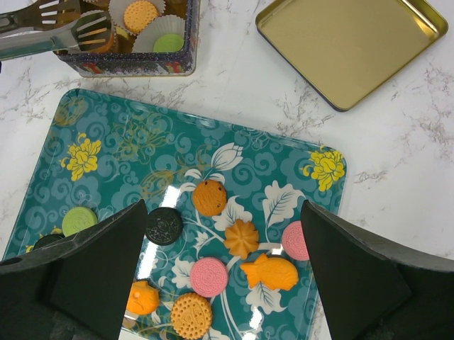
How distant is the teal flowered tray located at [115, 151] from the gripper fingertips (millimetres)? Answer in a sentence.
The straight-line distance between the gripper tips and the teal flowered tray located at [115, 151] is 258 millimetres.
Quick one: lateral offset from the jaws to the orange round cookie located at [191, 312] (millimetres)? Answer in a sentence.
Measured left/right from the fingertips, the orange round cookie located at [191, 312] sits 36 millimetres to the left.
please estimate depth for the orange round cookie located at [191, 312]
(Unit: millimetres) Answer in a sentence.
The orange round cookie located at [191, 312] sits 309 millimetres from the camera.
